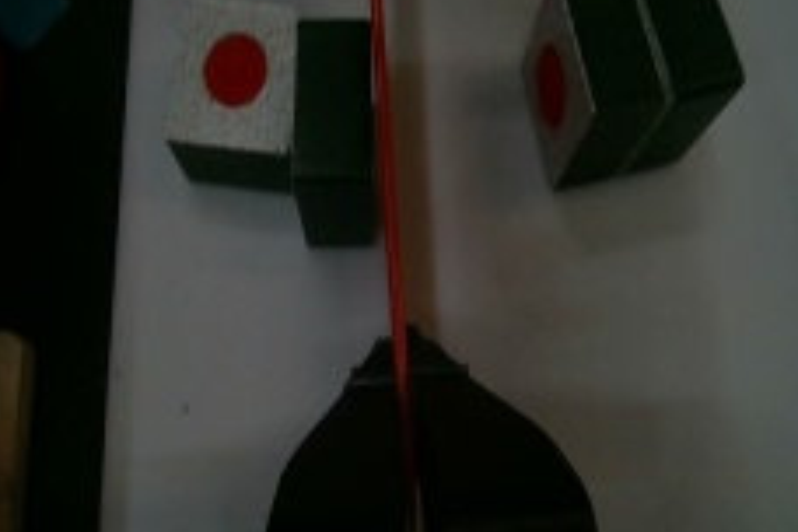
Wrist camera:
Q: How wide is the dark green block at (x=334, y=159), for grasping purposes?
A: 1.8 cm.
